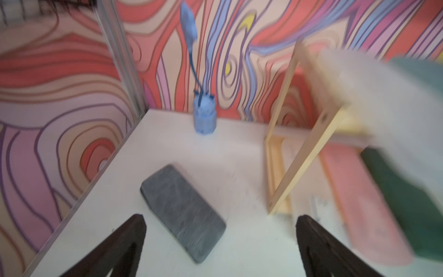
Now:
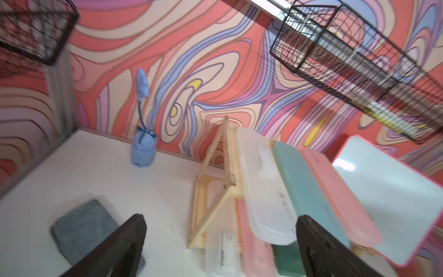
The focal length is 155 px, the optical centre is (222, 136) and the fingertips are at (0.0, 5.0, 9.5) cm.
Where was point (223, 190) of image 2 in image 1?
[321, 124]
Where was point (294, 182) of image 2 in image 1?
out of view
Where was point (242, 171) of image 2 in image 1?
[349, 91]
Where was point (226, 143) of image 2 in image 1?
[310, 67]
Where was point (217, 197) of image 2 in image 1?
[307, 143]
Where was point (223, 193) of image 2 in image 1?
[323, 127]
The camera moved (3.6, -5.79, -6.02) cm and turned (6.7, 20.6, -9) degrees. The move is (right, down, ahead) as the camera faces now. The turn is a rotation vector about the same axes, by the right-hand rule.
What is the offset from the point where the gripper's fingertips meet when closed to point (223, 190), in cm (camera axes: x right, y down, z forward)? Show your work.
Match in image 1: (321, 124)
Lens distortion: small, but non-square pixels can throw off triangulation
Depth by eye ≈ 23.9 cm
Right of the camera ≈ 0.2 cm
Down from the camera ≈ 7.8 cm
Offset = (right, down, depth) − fingertips = (0.2, 7.8, 23.9) − (0.0, 5.0, 9.5) = (0.2, 2.8, 14.4) cm
Between the fingers? no
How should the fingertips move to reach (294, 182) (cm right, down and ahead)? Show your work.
Match in image 1: out of view, so can't triangulate
Depth by eye ≈ 28.4 cm
Right of the camera ≈ 13.2 cm
Down from the camera ≈ 7.9 cm
Offset = (right, down, depth) − fingertips = (13.2, 7.9, 28.4) − (0.0, 5.0, 9.5) = (13.2, 2.9, 18.9) cm
Between the fingers? no
